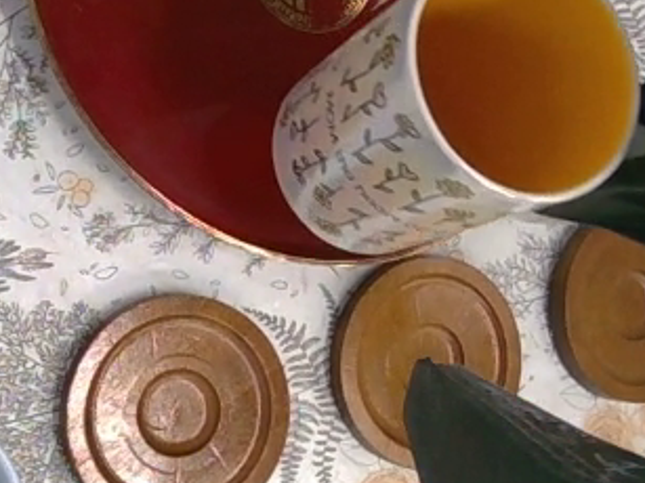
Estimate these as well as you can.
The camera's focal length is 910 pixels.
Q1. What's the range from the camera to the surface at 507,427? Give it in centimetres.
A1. 11.4cm

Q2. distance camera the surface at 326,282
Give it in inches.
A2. 18.1in

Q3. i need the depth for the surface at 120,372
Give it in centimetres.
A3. 39.6cm

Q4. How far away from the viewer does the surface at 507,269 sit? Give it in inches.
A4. 20.2in

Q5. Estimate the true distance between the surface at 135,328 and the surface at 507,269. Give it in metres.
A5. 0.216m

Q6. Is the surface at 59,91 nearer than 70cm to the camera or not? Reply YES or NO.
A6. YES

